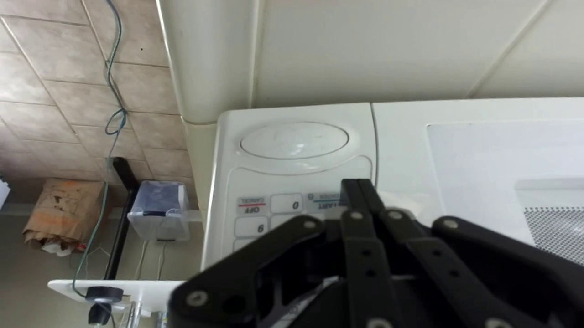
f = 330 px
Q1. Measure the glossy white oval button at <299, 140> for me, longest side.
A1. 64 millimetres or so.

